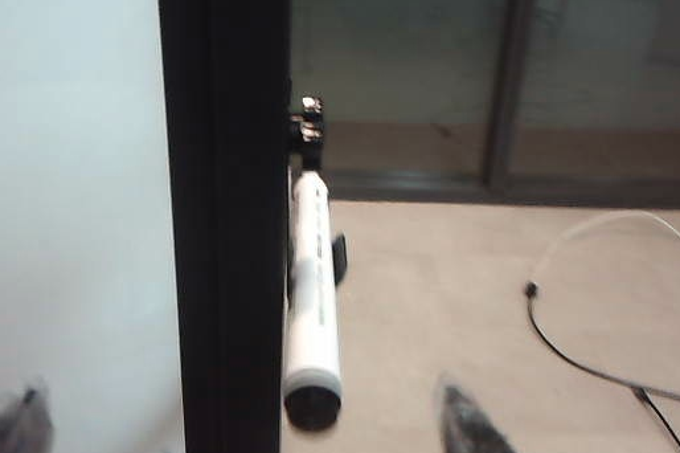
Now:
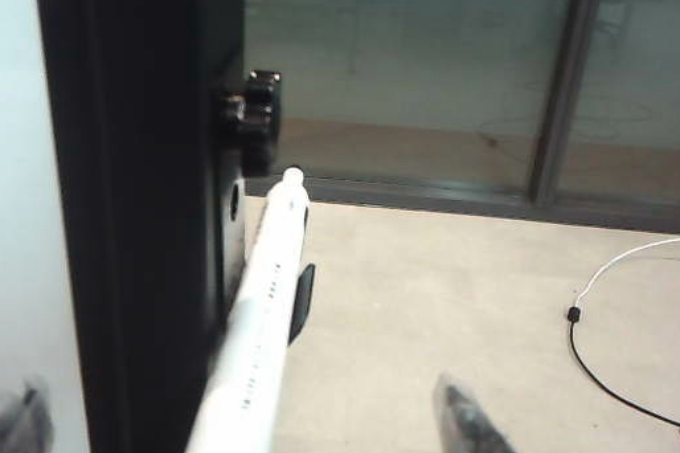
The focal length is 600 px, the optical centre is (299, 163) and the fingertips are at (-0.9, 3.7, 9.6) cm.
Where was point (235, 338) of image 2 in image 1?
[305, 283]
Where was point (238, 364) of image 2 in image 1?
[311, 299]
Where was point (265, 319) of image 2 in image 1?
[320, 272]
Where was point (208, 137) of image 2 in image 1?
[287, 146]
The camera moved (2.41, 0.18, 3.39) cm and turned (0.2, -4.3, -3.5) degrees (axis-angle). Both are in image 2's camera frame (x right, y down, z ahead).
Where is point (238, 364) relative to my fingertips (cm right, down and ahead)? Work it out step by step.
Match in image 1: (311, 299)
Lens distortion: small
Corrected for the turn = (311, 299) rotated by (-0.2, 4.3, 3.5) degrees = (348, 304)
Shift in x = 348 - 238 = 110 px
Pixels from centre = 348 - 299 = 49 px
Depth = (focal length × move right - pixels from centre × move ahead) / shift = (600 × 2.41 - 49 × 3.39) / 110 = (1446 - 166.11) / 110 = 1279.89 / 110 = 11.6 cm
Right of the camera = (x - centre x) × depth / focal length = (238 - 299) × 11.6 / 600 = -1.2 cm
Down from the camera = (y - centre y) × depth / focal length = (364 - 163) × 11.6 / 600 = 3.9 cm
From the fingertips = (right, down, depth) - fingertips = (-1.2, 3.9, 11.6) - (-0.9, 3.7, 9.6) = (-0.3, 0.2, 2.0) cm
Between the fingers? no
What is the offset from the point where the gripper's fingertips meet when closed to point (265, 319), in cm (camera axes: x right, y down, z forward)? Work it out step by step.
Match in image 1: (320, 272)
Lens distortion: small
Corrected for the turn = (320, 272) rotated by (-0.2, 4.3, 3.5) degrees = (358, 277)
Shift in x = 358 - 265 = 93 px
Pixels from centre = 358 - 299 = 59 px
Depth = (focal length × move right - pixels from centre × move ahead) / shift = (600 × 2.41 - 59 × 3.39) / 93 = (1446 - 200.01) / 93 = 1245.99 / 93 = 13.4 cm
Right of the camera = (x - centre x) × depth / focal length = (265 - 299) × 13.4 / 600 = -0.8 cm
Down from the camera = (y - centre y) × depth / focal length = (319 - 163) × 13.4 / 600 = 3.5 cm
From the fingertips = (right, down, depth) - fingertips = (-0.8, 3.5, 13.4) - (-0.9, 3.7, 9.6) = (0.1, -0.2, 3.8) cm
Between the fingers? no
